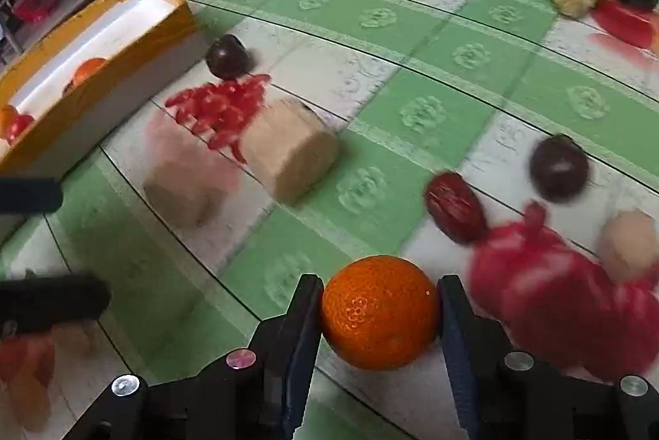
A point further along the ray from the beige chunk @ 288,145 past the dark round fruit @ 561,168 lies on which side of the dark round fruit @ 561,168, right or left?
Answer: right
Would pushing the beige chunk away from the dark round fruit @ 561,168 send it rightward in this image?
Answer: no
